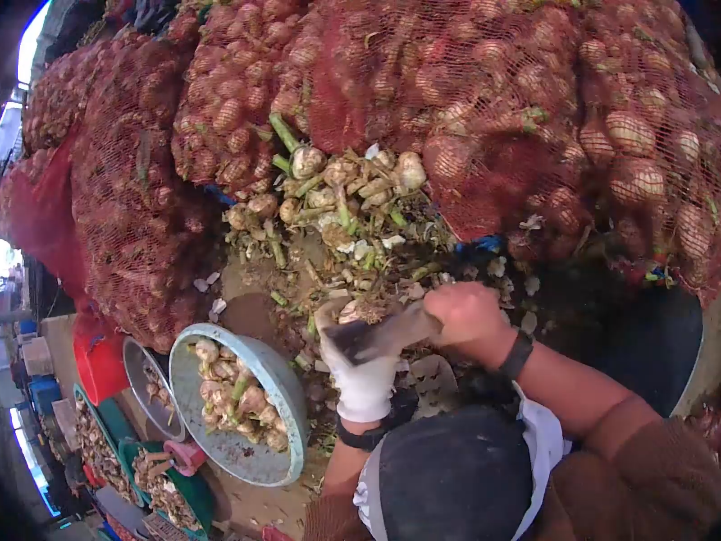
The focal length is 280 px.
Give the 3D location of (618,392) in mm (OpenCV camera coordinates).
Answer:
(283, 135, 181)

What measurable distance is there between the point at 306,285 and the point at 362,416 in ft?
1.13

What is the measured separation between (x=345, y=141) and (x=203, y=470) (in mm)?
1159

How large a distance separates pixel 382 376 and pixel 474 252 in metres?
0.30

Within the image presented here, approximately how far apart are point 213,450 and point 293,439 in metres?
0.34

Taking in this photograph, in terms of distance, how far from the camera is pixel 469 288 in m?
0.28

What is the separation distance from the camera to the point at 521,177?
0.27 metres

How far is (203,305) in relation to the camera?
0.63m

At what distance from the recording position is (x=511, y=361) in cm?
25.5

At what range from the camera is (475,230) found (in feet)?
1.28

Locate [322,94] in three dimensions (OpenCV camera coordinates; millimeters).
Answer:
(-65, -285, 381)

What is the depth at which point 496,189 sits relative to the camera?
0.29 metres

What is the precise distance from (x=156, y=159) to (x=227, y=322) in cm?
42.0

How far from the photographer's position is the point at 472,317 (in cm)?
27.0

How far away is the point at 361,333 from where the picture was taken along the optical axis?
0.26m

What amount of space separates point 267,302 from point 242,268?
10.0 centimetres

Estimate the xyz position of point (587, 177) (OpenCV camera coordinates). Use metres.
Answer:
(0.267, -0.113, 0.232)

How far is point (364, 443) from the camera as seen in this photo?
265 mm
